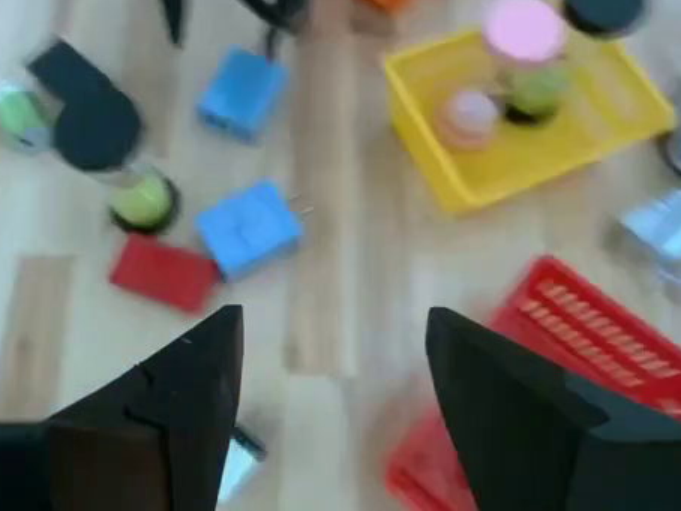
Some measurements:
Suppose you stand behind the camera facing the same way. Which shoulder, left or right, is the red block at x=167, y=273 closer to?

left

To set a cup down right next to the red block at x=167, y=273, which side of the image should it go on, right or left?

left

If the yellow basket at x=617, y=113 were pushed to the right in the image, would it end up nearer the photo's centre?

no

